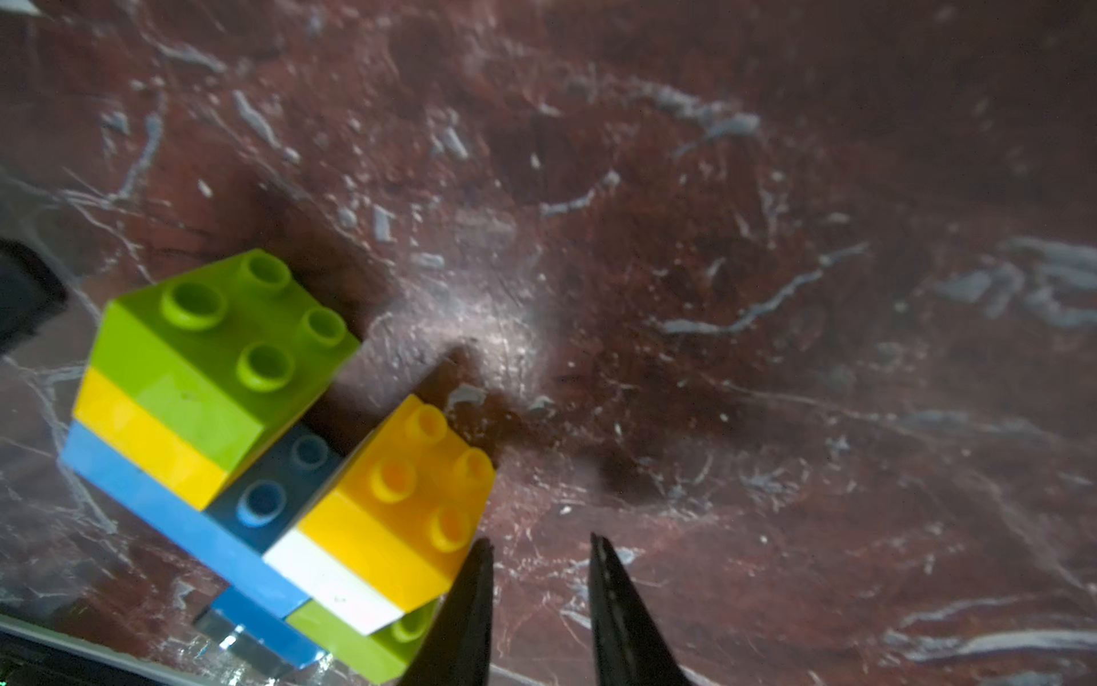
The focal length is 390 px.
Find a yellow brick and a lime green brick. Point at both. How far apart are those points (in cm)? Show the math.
Yellow brick: at (394, 520), depth ~ 7.9 cm
Lime green brick: at (223, 349), depth ~ 7.4 cm
Gap in the image plane ~ 4.5 cm
Depth gap = 7.9 - 7.4 = 0.5 cm
Distance = sqrt(gap in the image plane**2 + depth gap**2) = sqrt(4.5**2 + 0.5**2) = 4.5 cm
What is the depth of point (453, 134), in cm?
7.3
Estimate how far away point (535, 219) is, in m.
0.077
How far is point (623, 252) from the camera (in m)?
0.076
